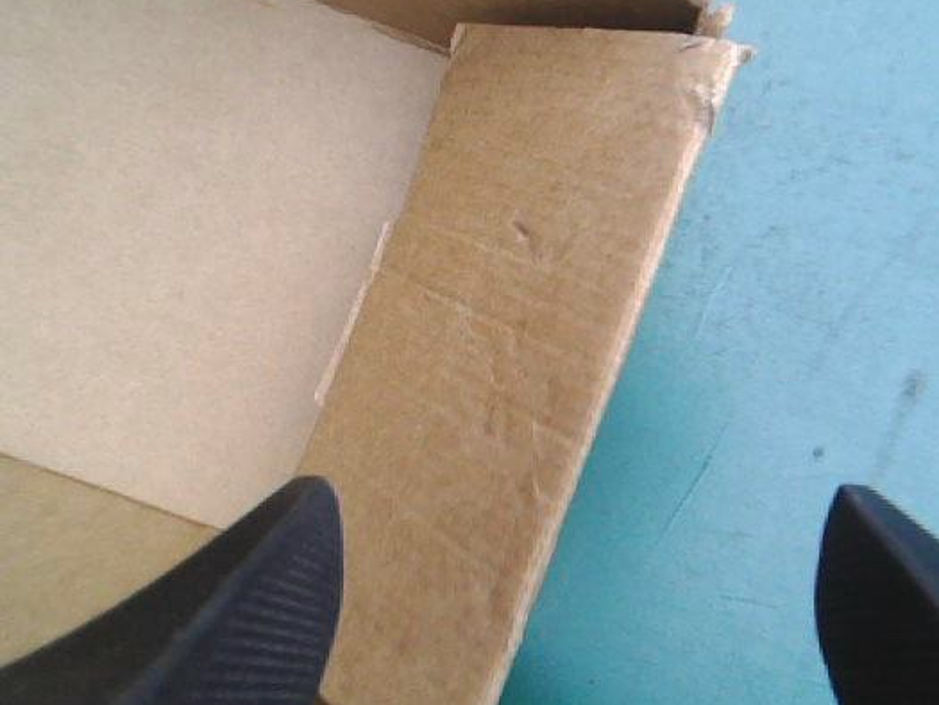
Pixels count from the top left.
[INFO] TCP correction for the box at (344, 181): left 7.7 cm and up 1.0 cm
